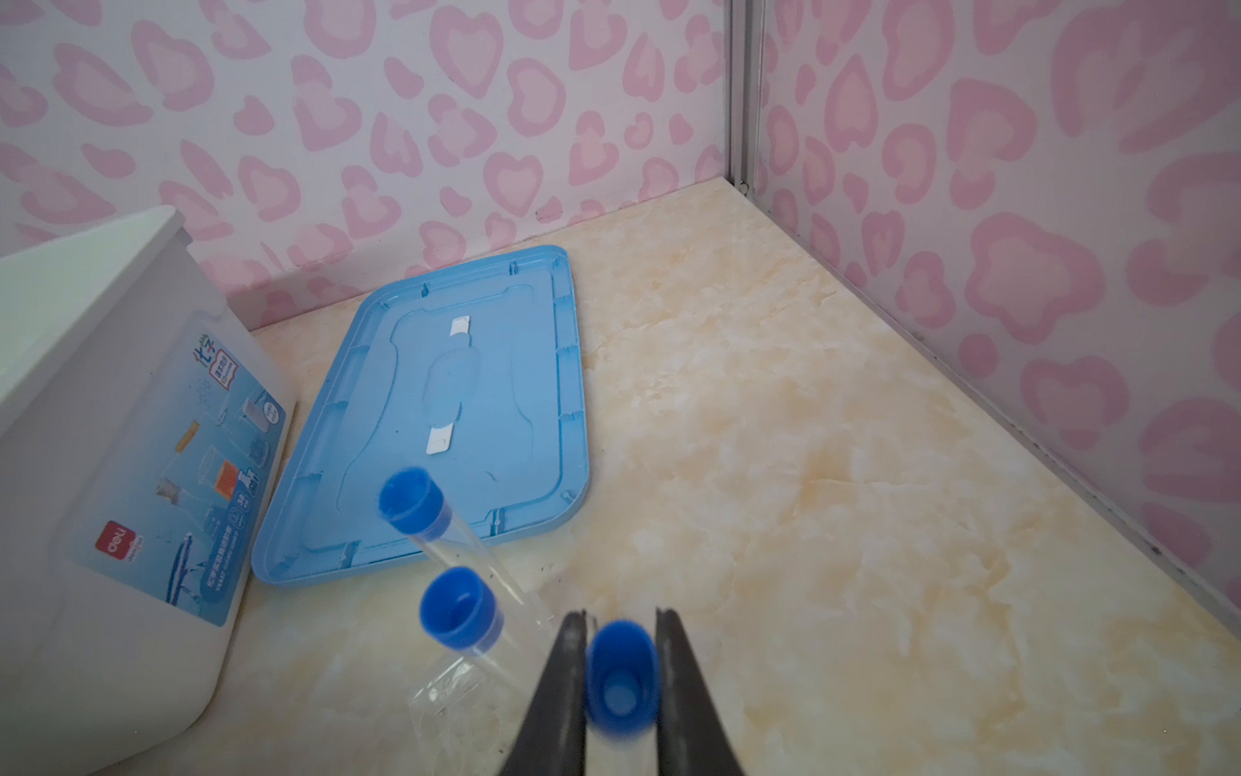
The blue lid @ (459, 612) is the destination. Which way should the white bin @ (144, 394) be pushed: left or right?
Right
Relative position in the image: is the blue cap @ (622, 661) right or left of the white bin @ (144, 394)?
Right
Which way across the photo must the long blue-capped tube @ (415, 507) be dragged so that it reaches the blue cap @ (622, 661)? Answer right or left.
Right
Is the blue lid narrower than a width of 4 cm? Return a boolean.
True
In this wrist-camera image, is the long blue-capped tube closer to the camera than the white bin @ (144, 394) or farther from it?
Closer
is the long blue-capped tube farther from the camera than the blue cap @ (622, 661) or closer? one word please
Farther
